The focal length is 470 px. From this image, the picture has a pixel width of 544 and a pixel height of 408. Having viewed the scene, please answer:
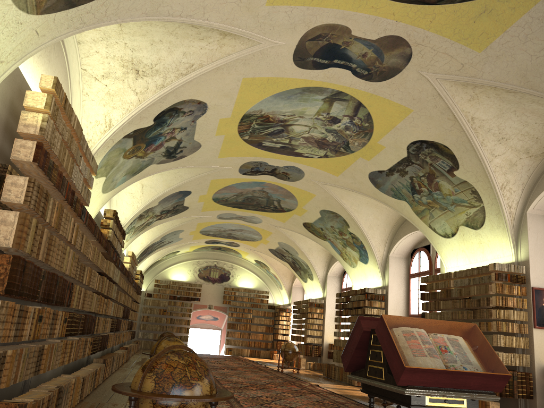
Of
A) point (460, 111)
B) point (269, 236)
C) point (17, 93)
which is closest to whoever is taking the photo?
point (17, 93)

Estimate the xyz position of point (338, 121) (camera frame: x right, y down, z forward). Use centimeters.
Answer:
(182, -252, 1297)

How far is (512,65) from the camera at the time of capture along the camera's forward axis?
29.5 ft

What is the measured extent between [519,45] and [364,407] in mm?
9087

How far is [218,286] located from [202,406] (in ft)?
102

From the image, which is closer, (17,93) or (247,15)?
(17,93)

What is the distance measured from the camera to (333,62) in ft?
33.7

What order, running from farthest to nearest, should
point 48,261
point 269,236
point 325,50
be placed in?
point 269,236 > point 325,50 > point 48,261

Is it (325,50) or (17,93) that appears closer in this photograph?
(17,93)

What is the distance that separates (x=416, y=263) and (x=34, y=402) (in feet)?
52.1

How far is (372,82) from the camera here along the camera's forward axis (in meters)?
10.8

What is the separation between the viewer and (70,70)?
370 inches

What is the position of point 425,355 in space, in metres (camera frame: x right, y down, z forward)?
(1.65, 1.53, 5.06)

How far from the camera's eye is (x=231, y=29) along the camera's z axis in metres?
8.71

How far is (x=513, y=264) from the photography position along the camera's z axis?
40.2 ft

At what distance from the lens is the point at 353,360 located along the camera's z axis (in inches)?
247

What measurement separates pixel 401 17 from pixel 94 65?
6.00 m

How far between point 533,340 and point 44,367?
1071cm

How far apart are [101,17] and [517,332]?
11.1 meters

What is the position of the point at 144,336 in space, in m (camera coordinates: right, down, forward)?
(-8.89, 8.57, 32.78)

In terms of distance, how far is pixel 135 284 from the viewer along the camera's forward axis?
83.5 feet

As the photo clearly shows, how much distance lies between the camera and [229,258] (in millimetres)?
36156

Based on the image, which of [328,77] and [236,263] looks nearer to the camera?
[328,77]
